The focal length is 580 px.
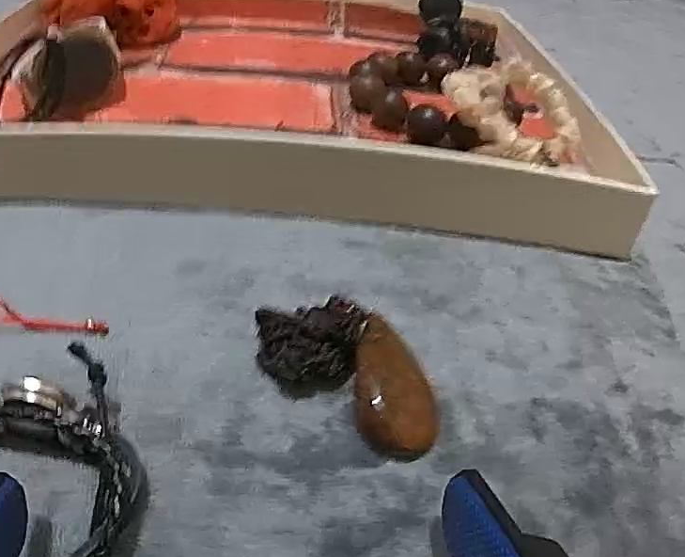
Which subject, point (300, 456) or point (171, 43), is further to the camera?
point (171, 43)

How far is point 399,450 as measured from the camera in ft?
0.473

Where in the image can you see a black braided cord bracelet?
(23,468)

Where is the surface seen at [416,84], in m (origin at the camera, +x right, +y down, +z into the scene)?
(0.046, -0.111, 0.322)

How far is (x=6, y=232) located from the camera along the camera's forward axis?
0.189 metres

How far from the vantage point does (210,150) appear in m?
0.192

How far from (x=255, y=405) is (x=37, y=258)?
0.096 meters

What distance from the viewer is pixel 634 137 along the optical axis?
33.6 cm

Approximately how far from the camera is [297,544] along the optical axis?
12.4cm

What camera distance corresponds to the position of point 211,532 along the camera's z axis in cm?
12.3

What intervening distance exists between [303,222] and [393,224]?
0.111 ft

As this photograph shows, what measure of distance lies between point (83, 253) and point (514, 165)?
0.155 metres

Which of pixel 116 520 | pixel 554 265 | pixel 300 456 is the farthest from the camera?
pixel 554 265

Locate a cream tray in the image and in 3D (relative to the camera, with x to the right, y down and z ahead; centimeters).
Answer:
(229,183), at (-3.9, -3.4, 20.2)

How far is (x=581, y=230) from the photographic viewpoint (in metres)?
0.218

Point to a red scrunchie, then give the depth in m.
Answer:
[127,4], 0.305 m

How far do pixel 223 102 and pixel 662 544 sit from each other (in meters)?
0.264

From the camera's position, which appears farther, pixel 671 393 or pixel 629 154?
pixel 629 154

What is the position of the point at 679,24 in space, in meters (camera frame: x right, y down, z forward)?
(0.433, -0.314, 0.584)

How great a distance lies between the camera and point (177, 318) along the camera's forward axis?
6.67 inches

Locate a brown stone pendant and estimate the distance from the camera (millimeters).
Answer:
(394, 393), 148 millimeters
